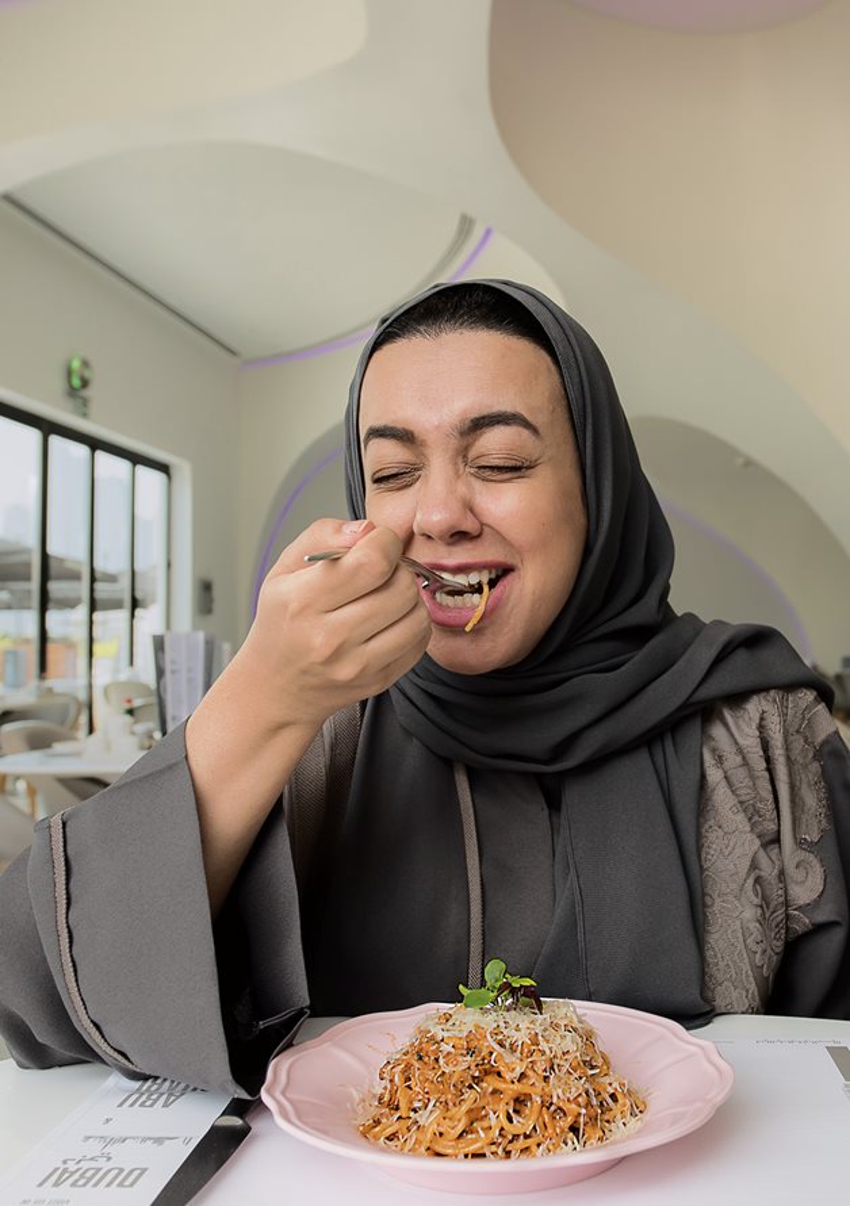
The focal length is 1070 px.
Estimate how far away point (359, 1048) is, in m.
0.740
